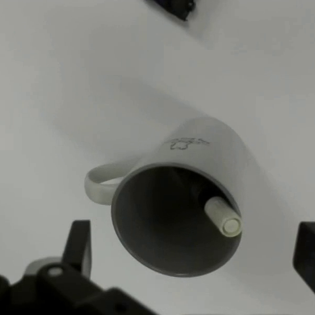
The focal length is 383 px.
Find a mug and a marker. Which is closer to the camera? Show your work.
Mug: at (223, 148), depth ≈ 27.1 cm
Marker: at (221, 214), depth ≈ 22.1 cm
Compare the depths: 22.1 < 27.1
Closer to the camera: marker
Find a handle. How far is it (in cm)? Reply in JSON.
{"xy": [95, 189], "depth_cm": 28.5}
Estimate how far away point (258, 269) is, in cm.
38.9
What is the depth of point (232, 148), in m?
0.297
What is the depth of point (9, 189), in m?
0.455
